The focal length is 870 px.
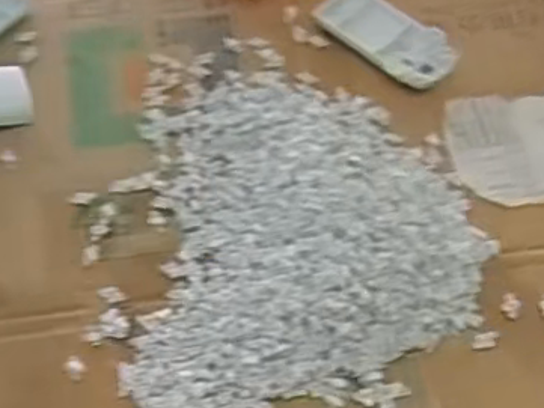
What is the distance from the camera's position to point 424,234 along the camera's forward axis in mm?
497

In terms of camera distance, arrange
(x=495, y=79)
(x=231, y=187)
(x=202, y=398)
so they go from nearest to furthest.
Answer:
(x=202, y=398), (x=231, y=187), (x=495, y=79)

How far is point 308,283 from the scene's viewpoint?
0.469m

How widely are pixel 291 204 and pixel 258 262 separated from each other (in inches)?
1.55

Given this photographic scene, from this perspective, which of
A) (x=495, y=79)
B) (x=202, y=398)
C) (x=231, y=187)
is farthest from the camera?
(x=495, y=79)

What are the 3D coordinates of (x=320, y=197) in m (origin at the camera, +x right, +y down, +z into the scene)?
(0.027, -0.003, 0.491)

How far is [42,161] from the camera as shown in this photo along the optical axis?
0.526 metres

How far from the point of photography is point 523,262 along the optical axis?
506 mm

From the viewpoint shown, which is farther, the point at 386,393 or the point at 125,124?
the point at 125,124

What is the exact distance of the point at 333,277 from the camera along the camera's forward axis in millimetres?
469

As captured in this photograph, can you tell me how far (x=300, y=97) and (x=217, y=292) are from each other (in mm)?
147

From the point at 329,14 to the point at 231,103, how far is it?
0.102 m

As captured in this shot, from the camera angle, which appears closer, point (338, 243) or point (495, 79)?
point (338, 243)

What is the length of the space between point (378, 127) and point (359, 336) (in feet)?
0.489

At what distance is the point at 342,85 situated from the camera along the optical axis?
0.568 meters

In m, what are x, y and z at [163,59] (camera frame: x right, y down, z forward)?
(-0.072, -0.097, 0.574)

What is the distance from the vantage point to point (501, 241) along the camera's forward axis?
513 millimetres

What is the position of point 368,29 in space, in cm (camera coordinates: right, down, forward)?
(6.6, -11.9, 59.0)

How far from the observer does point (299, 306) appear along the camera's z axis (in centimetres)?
46.5

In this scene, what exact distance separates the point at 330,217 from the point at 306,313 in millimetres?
57

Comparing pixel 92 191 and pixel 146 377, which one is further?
pixel 92 191

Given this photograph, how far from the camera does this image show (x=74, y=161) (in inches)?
20.74

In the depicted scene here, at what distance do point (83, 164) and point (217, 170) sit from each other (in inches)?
3.25
